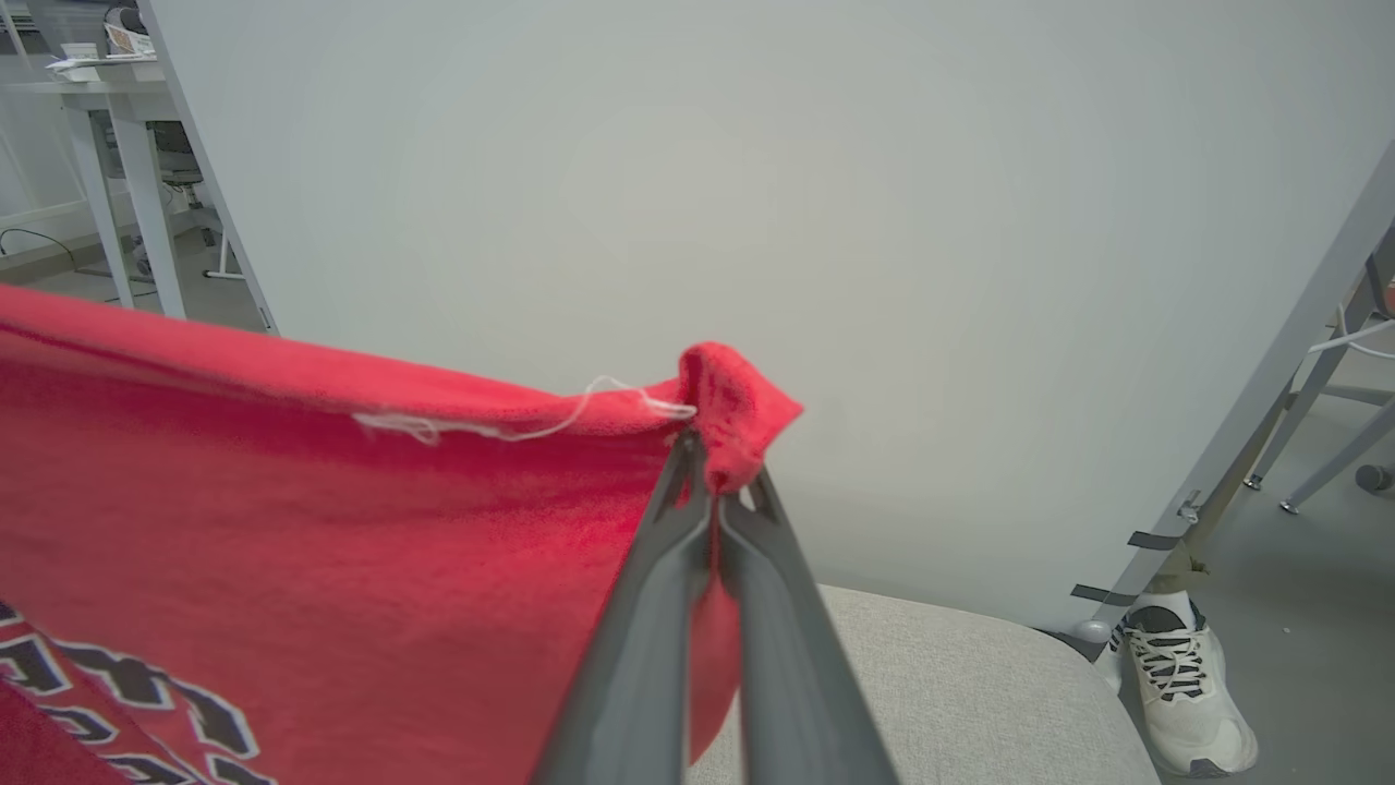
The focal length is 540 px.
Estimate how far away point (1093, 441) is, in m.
0.501
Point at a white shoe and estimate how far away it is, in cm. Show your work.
Position in the image: (1183, 688)
Opposite edges: (1141, 700), (1225, 672)
Apparent size = √((1225 − 1141)² + (700 − 672)²) = 89 px
Physical size ≈ 12.0 cm
Depth = focal length × physical size / apparent size = 540 × 12.0 / 89 = 72.8 cm
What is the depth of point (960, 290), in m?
0.472
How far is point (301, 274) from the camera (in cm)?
73.6
